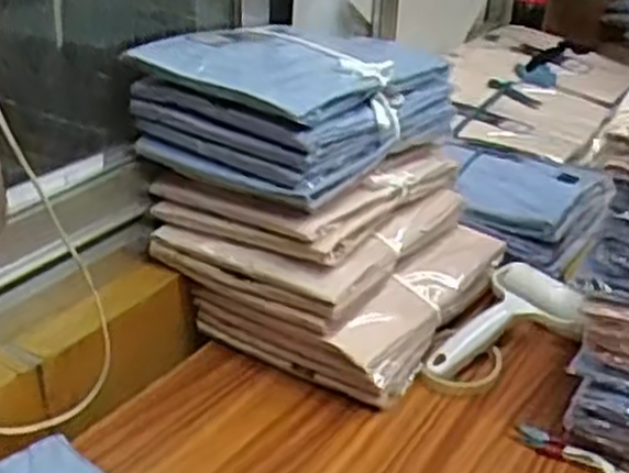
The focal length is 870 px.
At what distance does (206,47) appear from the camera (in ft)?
2.673

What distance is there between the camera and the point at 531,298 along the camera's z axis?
88.1 centimetres

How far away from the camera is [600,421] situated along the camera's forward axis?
28.22 inches

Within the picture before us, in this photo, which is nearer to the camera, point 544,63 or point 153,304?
point 153,304

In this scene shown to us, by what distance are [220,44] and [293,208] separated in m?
0.187

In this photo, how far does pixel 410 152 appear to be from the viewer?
89.2 centimetres

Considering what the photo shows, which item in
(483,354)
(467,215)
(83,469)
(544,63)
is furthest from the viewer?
(544,63)

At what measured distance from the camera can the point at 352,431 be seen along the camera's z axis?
2.471ft

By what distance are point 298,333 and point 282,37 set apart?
11.56 inches

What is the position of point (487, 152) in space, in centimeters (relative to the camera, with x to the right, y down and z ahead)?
(20.9, -10.1, 105.0)

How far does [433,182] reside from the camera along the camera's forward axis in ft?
2.971

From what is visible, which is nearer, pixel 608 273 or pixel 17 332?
pixel 608 273

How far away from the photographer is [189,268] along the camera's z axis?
0.830 m

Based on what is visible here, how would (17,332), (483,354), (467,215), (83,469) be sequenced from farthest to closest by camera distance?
(467,215) > (483,354) > (17,332) > (83,469)

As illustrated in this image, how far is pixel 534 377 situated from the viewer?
82.4 centimetres

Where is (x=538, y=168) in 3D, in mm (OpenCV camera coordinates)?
(259, -78, 1009)

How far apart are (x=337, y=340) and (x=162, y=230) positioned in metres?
0.211

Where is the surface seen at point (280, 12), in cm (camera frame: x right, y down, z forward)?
(-3.9, -25.7, 99.7)

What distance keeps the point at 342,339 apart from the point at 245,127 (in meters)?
0.202

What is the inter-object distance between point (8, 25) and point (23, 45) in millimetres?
43

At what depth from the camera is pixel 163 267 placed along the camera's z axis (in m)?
0.853

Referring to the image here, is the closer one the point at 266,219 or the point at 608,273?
the point at 608,273

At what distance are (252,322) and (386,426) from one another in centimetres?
15.7
